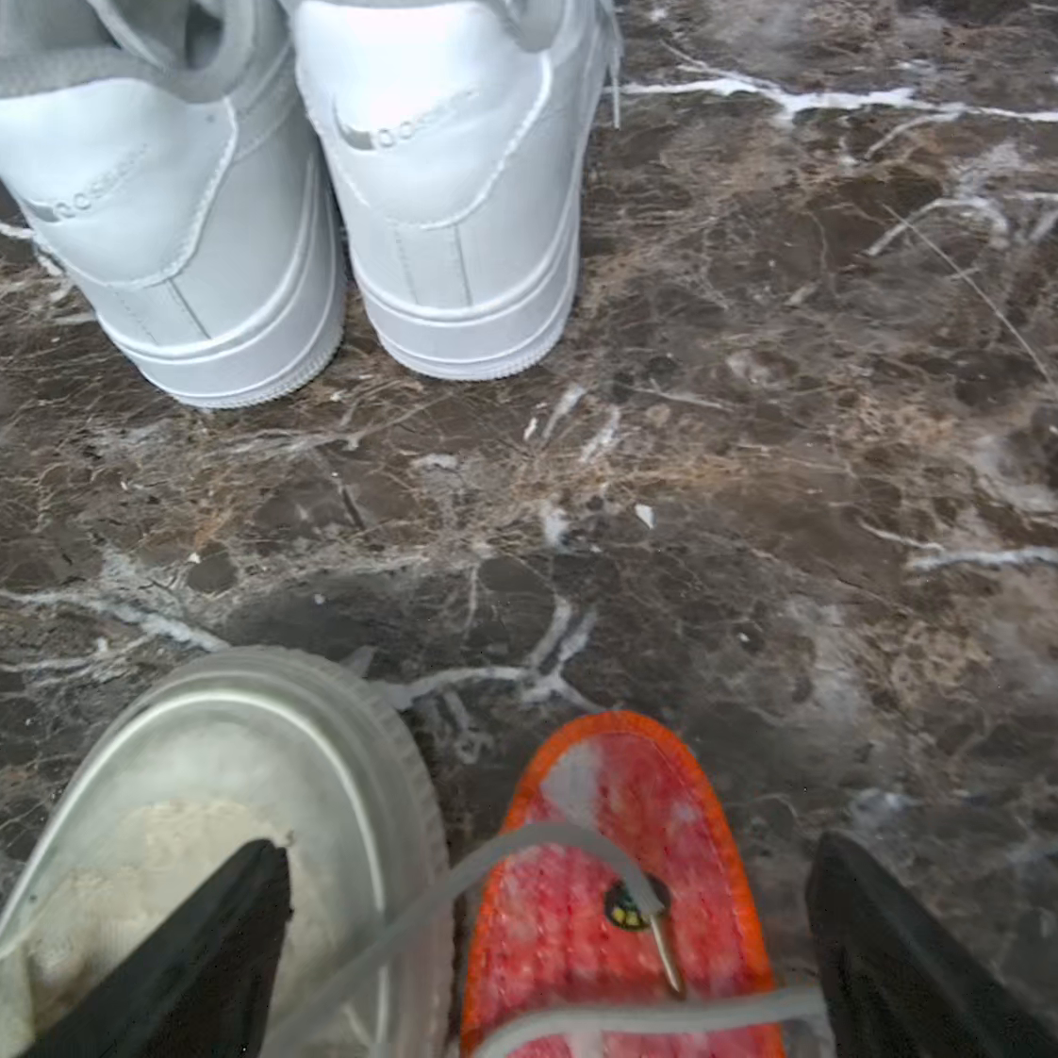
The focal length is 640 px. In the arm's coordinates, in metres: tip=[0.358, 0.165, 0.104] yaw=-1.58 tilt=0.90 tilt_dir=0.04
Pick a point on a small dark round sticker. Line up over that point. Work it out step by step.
Small dark round sticker: pixel (622, 914)
Spot straight below the gripper: (566, 852)
Gap right in the picture ≈ 0.014 m
Gap up in the picture ≈ -0.014 m
Picture right, in the arm's axes = (cos(yaw), sin(yaw)) = (cos(-1.58), sin(-1.58)) = (-0.009, -1.000)
Picture up, in the arm's axes = (-sin(yaw), cos(yaw)) = (1.000, -0.009)
Move = gap right × picture right + gap up × picture up = 0.014 × (-0.009, -1.000) + (-0.014) × (1.000, -0.009) = (-0.014, -0.014) m
Target = tip + move = (0.358, 0.165) + (-0.014, -0.014) = (0.344, 0.151) m
Distance to move = √((-0.014)² + (-0.014)²) = 0.01980 m
Lined up to begin with (within 0.02 m)? 0.01980 < 0.02, so yes
